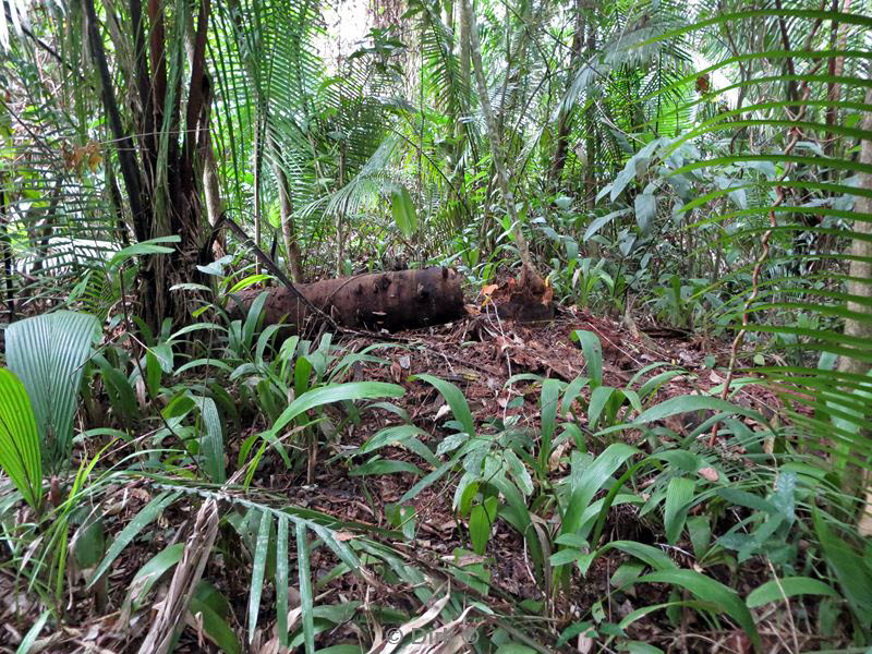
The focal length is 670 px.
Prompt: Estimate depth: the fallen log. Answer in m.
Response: Approximately 4.41 m.

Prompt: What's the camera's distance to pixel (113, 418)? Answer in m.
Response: Approximately 3.28 m.

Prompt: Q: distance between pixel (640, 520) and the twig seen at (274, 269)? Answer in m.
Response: Approximately 2.12 m.

